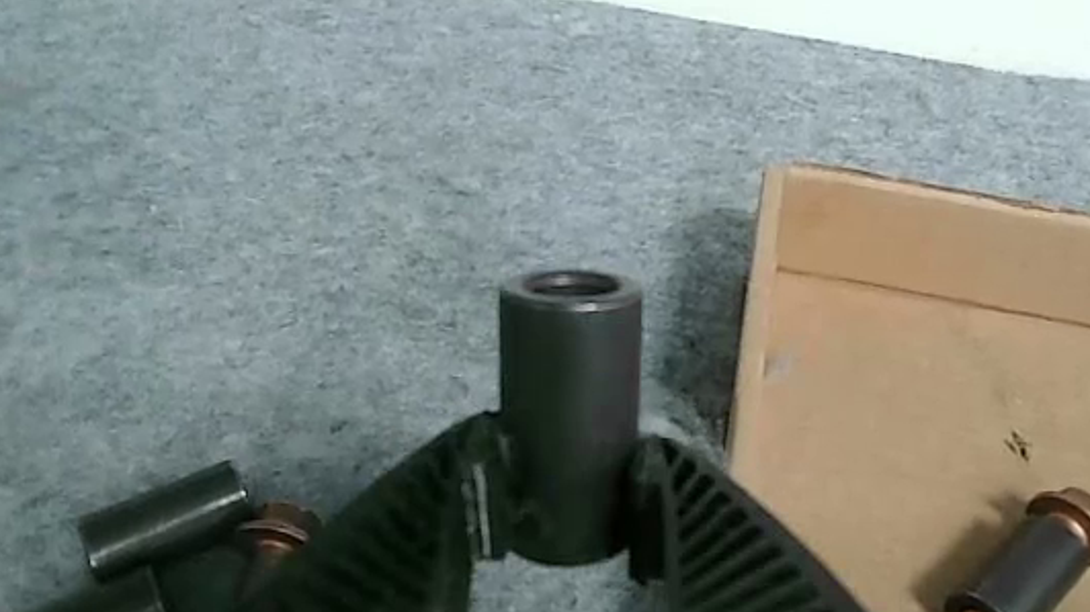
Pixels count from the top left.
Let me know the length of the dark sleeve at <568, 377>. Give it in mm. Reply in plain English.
around 40 mm
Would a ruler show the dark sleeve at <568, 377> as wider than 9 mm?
yes
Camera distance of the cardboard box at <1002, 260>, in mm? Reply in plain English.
I'd estimate 293 mm.
